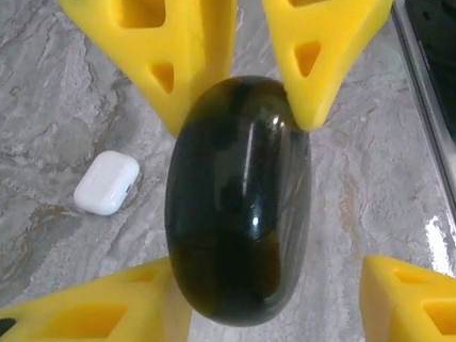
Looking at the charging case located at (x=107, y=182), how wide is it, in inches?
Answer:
1.7 inches.
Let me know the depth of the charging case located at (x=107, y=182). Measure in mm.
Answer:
369 millimetres.
